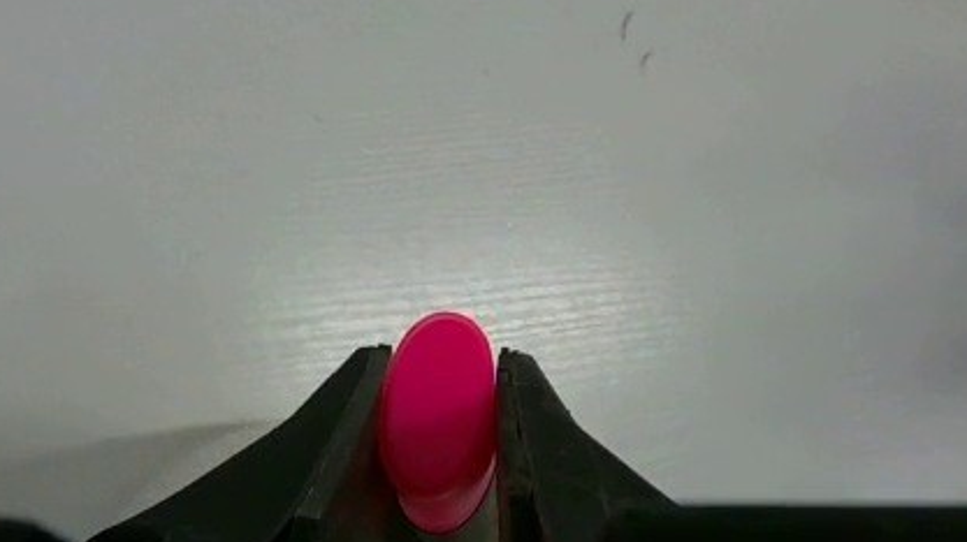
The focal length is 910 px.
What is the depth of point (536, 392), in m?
0.12
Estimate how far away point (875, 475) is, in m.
0.41
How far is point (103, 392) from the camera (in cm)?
28.0
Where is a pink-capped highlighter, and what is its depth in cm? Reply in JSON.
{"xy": [437, 418], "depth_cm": 12.6}
